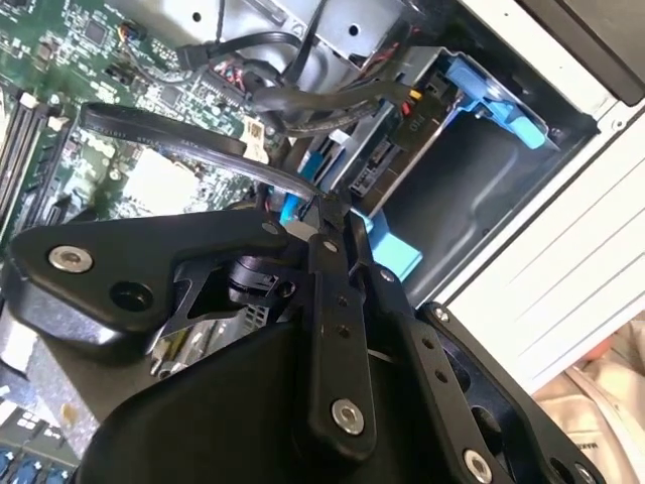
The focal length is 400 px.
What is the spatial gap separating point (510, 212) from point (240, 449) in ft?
0.519

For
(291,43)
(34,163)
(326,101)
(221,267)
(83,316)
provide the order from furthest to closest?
(34,163) > (291,43) > (326,101) > (221,267) > (83,316)

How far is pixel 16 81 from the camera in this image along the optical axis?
0.915 feet

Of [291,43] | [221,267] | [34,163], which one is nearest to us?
[221,267]

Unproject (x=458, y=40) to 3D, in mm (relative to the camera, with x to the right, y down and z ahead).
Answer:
(54, -79, 156)

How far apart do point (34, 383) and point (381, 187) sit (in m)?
0.144

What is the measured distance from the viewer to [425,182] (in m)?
0.265

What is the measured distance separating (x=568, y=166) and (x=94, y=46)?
0.297 meters

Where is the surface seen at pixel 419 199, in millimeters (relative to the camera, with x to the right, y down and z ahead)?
(64, -27, 259)

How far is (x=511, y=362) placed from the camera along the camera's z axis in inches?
16.80

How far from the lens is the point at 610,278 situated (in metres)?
0.379

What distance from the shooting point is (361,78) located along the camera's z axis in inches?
8.21

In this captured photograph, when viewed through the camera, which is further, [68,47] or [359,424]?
[68,47]

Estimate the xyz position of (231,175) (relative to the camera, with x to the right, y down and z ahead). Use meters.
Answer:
(-0.070, -0.051, 0.312)

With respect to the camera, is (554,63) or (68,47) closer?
(554,63)

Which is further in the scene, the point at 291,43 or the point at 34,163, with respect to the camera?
the point at 34,163

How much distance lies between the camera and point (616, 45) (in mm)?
134

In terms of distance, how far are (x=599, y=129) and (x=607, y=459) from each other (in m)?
0.564

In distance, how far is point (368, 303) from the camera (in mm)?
114

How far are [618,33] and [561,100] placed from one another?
25 millimetres

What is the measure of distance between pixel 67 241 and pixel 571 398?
714 mm

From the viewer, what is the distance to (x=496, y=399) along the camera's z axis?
0.093m

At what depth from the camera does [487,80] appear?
15.5 cm
